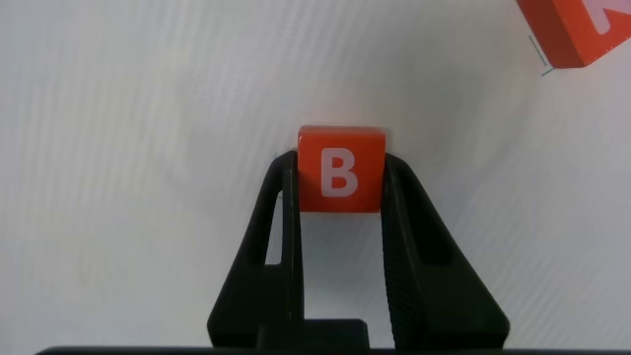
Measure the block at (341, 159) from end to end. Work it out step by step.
Physical size ≈ 3.0 cm
Opposite edges: (341, 127), (341, 211)
Apparent size = 211 − 127 = 84 px
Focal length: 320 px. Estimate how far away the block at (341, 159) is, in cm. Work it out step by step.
Depth = focal length × physical size ÷ apparent size = 320 × 3.0 ÷ 84 = 11.4 cm
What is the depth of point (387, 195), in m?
0.107
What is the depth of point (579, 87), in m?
0.114
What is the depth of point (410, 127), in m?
0.120
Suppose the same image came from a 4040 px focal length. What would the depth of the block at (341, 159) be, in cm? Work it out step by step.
Depth = focal length × physical size ÷ apparent size = 4040 × 3.0 ÷ 84 = 144.3 cm
